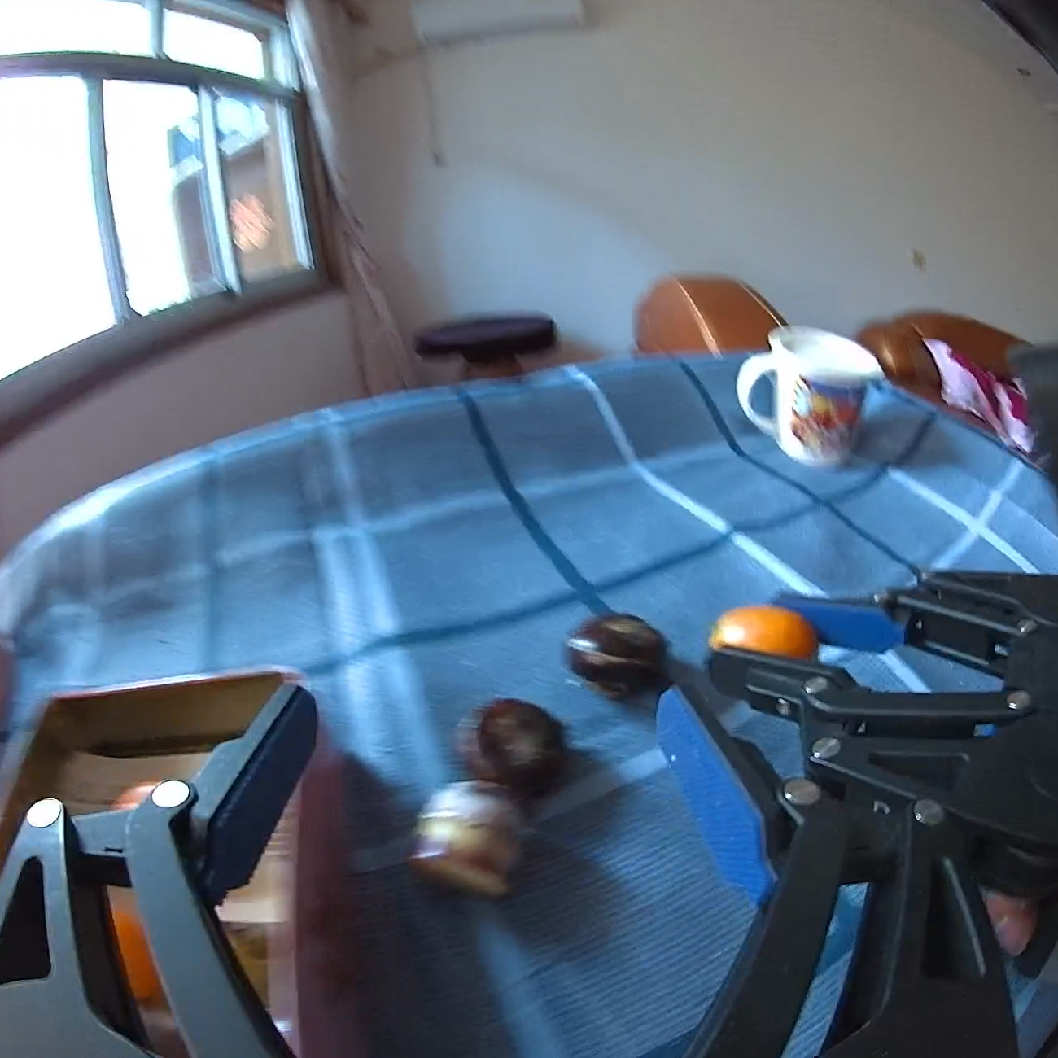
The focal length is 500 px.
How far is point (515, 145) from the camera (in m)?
1.707
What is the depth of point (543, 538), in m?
0.299
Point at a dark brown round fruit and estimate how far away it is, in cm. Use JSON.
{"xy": [619, 652], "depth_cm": 18.7}
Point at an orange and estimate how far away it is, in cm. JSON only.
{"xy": [773, 630], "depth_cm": 14.7}
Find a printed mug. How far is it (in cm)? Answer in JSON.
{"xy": [823, 373], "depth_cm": 29.4}
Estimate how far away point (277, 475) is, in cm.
32.7
